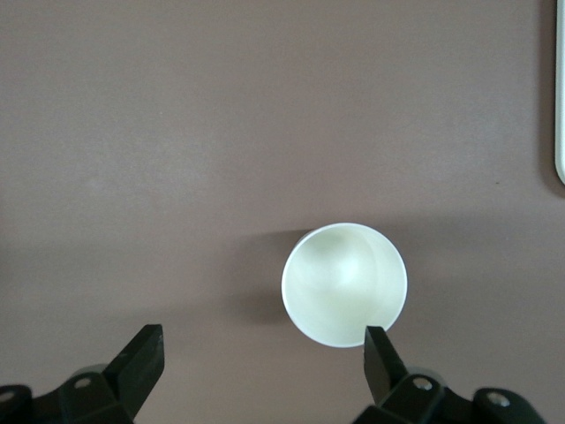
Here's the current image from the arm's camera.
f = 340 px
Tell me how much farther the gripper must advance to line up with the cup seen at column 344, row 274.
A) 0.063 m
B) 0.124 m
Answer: B) 0.124 m
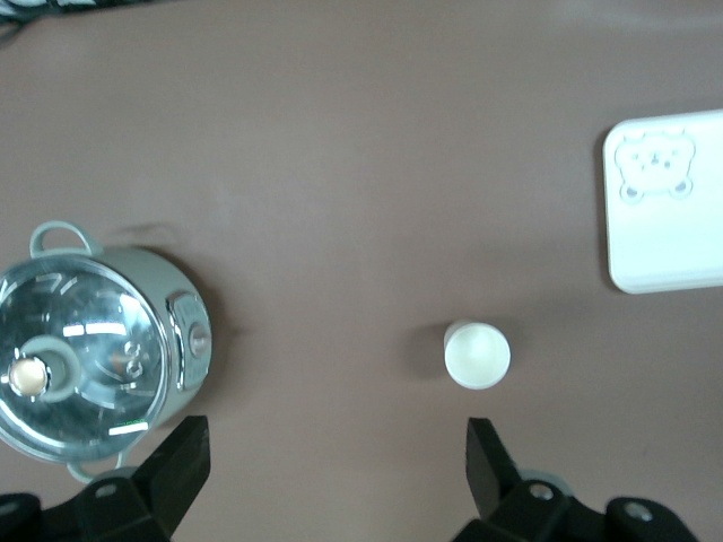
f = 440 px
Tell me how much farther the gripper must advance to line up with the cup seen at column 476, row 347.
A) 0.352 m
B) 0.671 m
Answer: A) 0.352 m
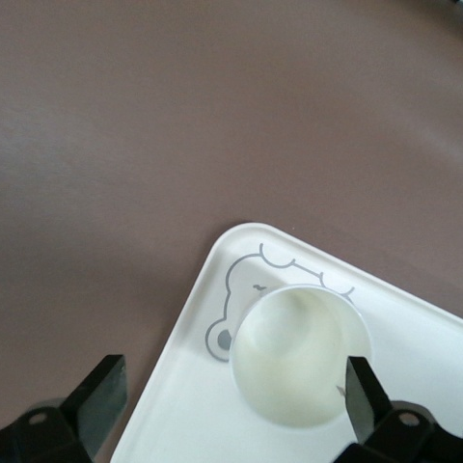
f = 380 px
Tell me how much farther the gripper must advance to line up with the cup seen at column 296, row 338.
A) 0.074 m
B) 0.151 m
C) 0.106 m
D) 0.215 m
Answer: C) 0.106 m
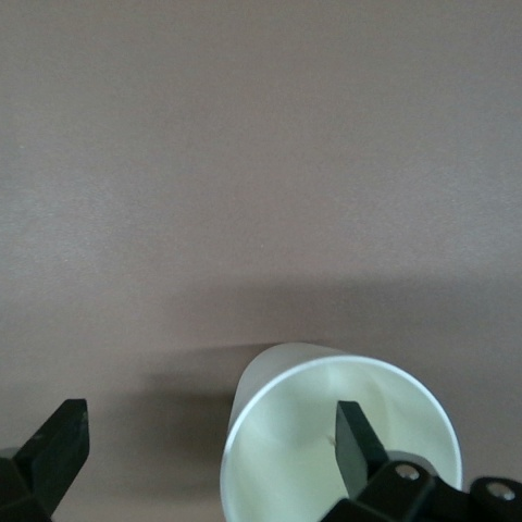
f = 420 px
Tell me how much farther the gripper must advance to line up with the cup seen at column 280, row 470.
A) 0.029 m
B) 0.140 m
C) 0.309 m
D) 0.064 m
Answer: A) 0.029 m
